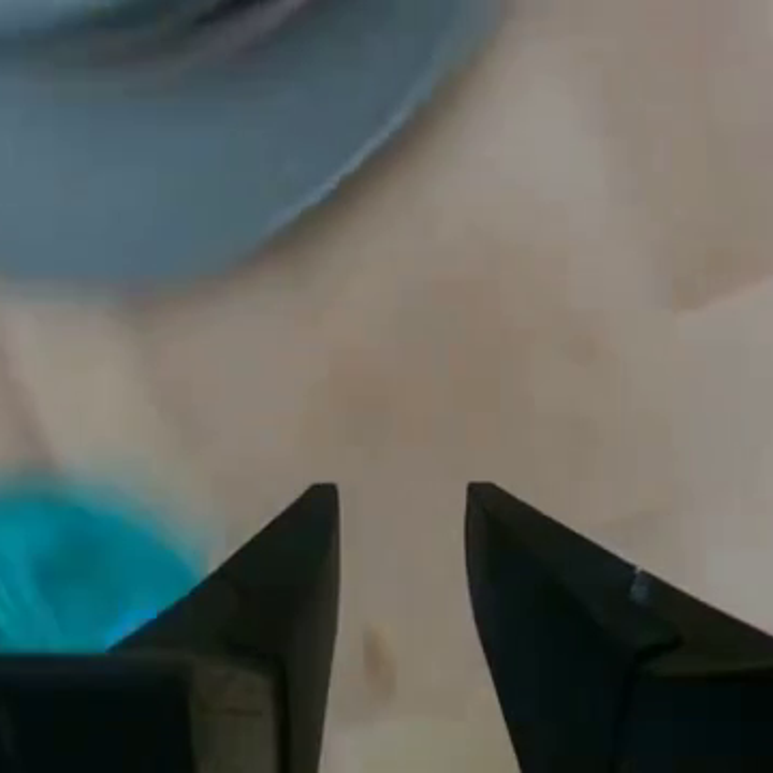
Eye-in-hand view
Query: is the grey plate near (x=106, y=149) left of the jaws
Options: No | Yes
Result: Yes
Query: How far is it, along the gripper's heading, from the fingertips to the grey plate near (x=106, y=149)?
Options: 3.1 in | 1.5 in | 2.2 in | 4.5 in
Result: 4.5 in
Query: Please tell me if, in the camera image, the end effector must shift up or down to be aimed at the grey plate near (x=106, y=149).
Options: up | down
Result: up
